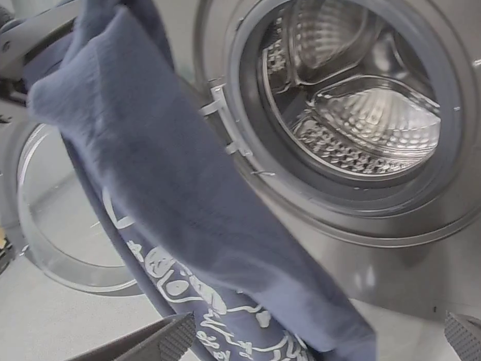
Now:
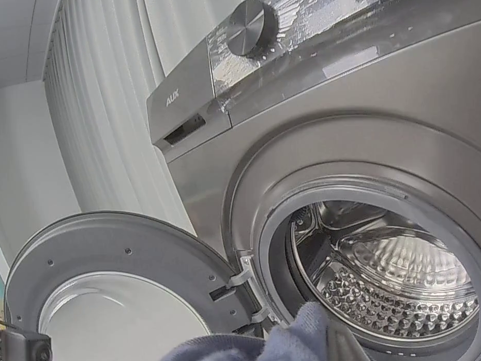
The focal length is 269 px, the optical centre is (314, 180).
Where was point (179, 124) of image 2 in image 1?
out of view
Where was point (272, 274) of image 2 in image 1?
[243, 101]
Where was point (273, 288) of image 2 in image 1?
[245, 116]
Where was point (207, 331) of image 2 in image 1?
hidden
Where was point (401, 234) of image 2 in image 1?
[375, 86]
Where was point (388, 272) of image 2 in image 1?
[361, 125]
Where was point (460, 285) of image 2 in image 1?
[430, 141]
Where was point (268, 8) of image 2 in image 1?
out of view
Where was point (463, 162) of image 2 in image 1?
out of view
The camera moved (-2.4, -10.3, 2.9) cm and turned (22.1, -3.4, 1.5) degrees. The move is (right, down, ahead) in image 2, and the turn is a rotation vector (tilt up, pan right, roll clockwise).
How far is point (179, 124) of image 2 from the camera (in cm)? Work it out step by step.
Same point in image 1: out of view, so can't triangulate
Depth ≈ 35.1 cm
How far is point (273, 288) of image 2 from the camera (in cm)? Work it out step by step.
Same point in image 1: (245, 116)
Lens distortion: too large to triangulate
Depth ≈ 38.8 cm
